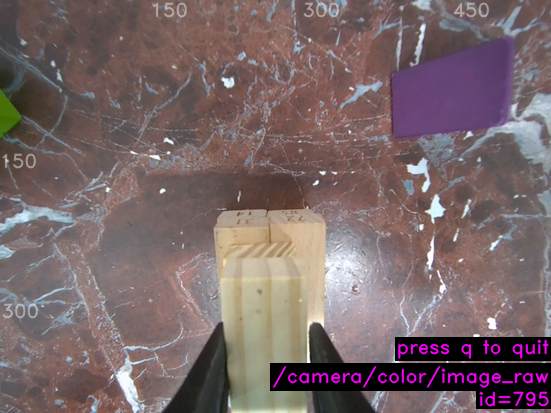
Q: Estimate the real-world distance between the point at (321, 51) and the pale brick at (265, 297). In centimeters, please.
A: 11
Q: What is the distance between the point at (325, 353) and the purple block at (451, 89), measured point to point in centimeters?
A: 11
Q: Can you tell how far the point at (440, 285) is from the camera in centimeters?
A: 14
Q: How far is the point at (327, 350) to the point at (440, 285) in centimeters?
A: 10
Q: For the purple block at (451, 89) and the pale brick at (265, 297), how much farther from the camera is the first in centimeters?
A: 2
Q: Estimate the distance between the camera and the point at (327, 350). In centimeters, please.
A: 8
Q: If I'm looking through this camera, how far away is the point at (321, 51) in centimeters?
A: 11
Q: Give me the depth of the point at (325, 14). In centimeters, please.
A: 11
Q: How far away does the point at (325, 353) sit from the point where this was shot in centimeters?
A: 8
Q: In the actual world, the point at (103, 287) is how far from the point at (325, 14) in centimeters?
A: 19
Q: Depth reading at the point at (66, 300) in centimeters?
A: 14
